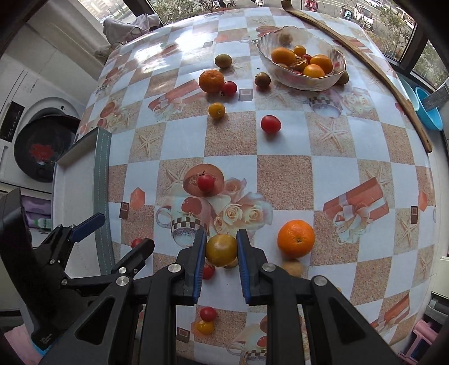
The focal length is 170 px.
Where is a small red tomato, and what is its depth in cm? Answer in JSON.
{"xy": [229, 88], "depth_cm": 20.6}
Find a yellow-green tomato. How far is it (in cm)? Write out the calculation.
Position in the image: (221, 250)
Endpoints: (221, 233), (221, 267)
Size in the image = 267 - 233 = 34 px
Real size ≈ 2.3 cm
Distance from the camera = focal length × real size / size in the image = 170 × 2.3 / 34 = 11.5 cm
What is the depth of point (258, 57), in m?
0.22
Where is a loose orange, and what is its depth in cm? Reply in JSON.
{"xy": [296, 239], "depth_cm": 14.4}
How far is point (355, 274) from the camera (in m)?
0.14
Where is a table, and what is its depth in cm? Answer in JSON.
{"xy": [309, 146], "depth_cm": 18.3}
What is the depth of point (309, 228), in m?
0.15
